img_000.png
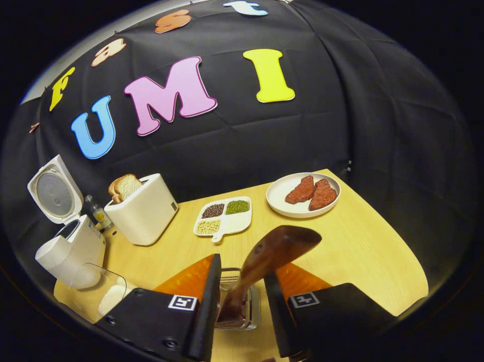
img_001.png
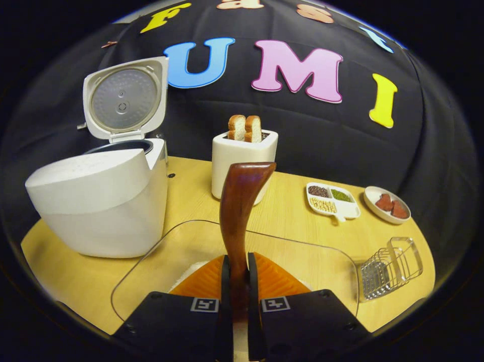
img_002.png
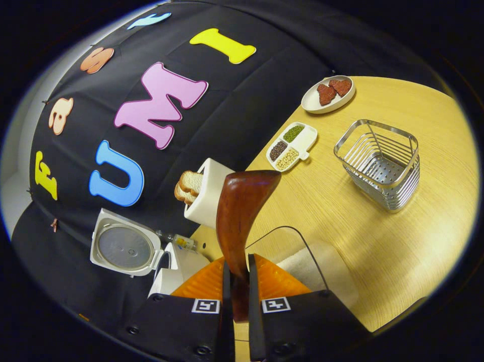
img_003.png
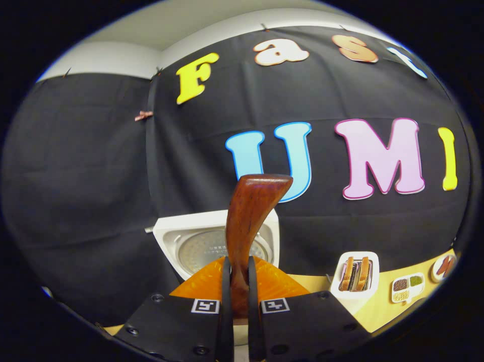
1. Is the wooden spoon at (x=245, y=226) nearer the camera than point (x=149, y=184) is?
Yes.
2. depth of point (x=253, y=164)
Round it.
24 in.
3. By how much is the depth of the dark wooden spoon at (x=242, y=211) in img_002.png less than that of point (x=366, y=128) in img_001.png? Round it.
16 in.
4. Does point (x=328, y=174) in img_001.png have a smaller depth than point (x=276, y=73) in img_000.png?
No.
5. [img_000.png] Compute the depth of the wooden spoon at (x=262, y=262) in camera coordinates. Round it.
3 in.
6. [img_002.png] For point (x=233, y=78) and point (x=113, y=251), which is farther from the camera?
Point (x=233, y=78).
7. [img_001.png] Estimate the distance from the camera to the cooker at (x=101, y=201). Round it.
5 in.
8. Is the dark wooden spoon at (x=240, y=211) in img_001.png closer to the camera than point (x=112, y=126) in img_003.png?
Yes.
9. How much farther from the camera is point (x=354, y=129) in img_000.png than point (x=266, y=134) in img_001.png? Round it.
5 in.
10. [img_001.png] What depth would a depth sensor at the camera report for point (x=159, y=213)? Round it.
9 in.
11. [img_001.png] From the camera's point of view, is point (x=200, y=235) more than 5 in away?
Yes.
